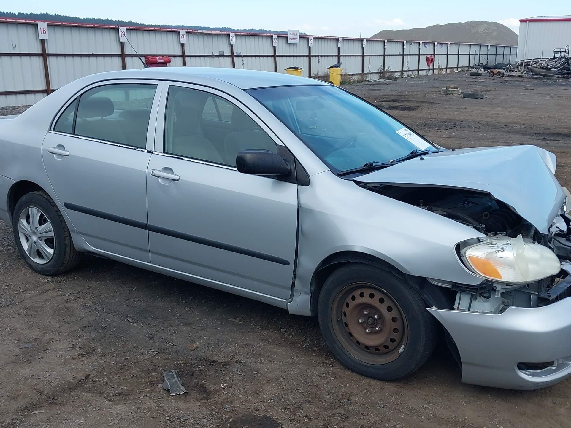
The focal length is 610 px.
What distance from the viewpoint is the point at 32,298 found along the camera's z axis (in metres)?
4.60

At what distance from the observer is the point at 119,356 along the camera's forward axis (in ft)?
12.3

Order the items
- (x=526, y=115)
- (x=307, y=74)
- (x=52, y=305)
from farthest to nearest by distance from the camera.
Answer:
(x=307, y=74), (x=526, y=115), (x=52, y=305)

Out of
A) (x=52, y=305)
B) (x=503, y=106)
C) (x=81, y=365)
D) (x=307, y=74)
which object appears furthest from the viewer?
(x=307, y=74)

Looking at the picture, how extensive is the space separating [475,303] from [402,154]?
1.35 m

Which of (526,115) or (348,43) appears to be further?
(348,43)

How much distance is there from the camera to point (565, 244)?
3.83 meters

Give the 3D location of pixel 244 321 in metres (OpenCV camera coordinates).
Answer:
(-0.29, 0.74, 4.23)

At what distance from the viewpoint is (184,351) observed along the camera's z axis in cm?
383

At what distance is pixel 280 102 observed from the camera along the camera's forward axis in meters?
3.98

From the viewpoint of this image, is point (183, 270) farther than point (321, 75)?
No

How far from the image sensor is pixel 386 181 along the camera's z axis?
3.32m

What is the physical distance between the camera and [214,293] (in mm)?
4689

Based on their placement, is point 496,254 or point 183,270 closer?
point 496,254

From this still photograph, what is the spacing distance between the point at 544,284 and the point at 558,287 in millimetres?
85

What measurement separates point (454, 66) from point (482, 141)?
47511 millimetres

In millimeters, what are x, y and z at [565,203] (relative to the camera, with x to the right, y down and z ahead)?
(1808, -71, 3915)

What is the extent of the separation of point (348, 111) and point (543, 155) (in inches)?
55.8

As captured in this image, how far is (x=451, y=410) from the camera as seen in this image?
3.17 metres

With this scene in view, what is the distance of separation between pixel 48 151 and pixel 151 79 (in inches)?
40.8

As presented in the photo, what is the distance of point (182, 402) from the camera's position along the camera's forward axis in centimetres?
325

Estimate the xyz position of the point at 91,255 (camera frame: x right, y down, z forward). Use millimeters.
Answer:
(-1495, 321, 4772)

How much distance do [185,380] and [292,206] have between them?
1161 millimetres
